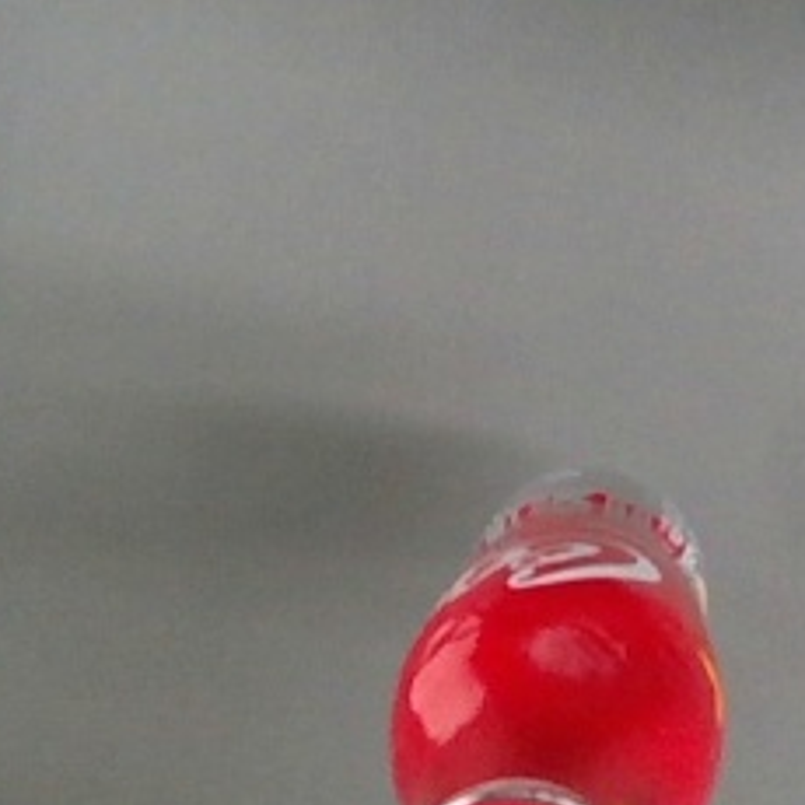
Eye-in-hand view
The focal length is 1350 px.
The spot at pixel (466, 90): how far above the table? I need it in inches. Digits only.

0.0

